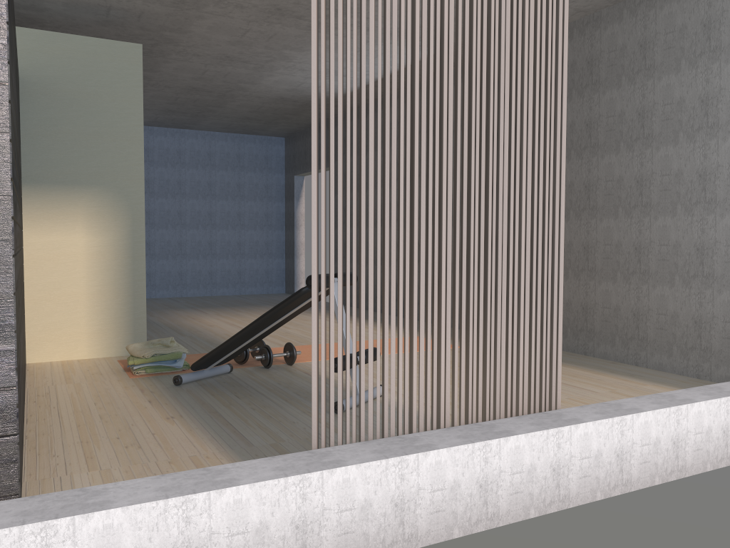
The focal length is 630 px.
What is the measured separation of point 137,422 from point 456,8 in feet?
8.18

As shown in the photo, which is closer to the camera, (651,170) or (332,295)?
(332,295)

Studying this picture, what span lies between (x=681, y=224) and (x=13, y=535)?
434cm

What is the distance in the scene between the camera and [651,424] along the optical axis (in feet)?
8.33

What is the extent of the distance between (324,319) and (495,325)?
28.7 inches

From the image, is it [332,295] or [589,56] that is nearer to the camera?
[332,295]

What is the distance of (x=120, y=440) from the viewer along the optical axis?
2.96 meters

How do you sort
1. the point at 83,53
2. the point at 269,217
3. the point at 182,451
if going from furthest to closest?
the point at 269,217 > the point at 83,53 > the point at 182,451

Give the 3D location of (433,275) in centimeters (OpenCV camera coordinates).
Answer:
(25, 1, 228)

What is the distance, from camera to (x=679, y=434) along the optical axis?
2623 mm

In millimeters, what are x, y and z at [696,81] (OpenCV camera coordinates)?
(2256, -1306, 4298)

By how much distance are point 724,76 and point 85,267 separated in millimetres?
4788

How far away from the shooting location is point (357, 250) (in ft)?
28.9

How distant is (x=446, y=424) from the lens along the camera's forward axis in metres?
2.32

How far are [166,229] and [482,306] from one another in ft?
29.0

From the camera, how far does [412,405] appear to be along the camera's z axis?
2.26 metres

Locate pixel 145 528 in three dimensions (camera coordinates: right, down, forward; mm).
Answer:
(-566, 657, 1633)

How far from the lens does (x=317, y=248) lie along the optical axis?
2.07 meters

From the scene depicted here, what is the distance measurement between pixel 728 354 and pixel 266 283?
26.8 ft

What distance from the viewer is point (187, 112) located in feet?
29.6

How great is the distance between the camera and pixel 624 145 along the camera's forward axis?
15.9 ft

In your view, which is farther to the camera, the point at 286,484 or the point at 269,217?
the point at 269,217

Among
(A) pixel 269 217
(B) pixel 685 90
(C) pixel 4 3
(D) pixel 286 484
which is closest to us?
(D) pixel 286 484
